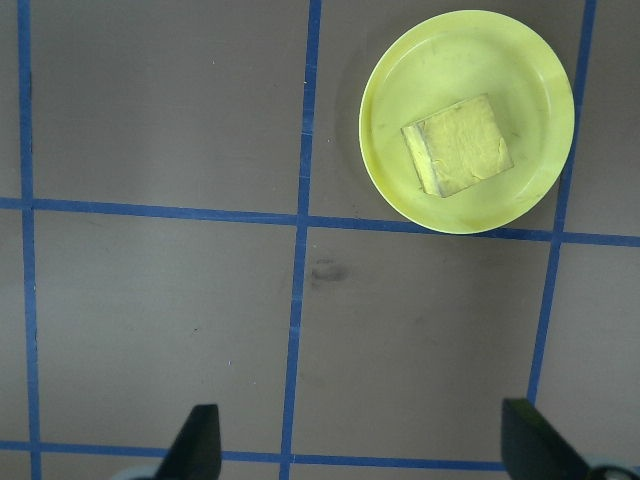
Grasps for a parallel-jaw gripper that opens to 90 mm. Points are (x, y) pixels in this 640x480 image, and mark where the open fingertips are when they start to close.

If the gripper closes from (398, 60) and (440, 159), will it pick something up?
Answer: No

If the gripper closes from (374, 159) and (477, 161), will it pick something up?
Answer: No

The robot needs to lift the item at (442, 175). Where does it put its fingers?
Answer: [[430, 98], [469, 194]]

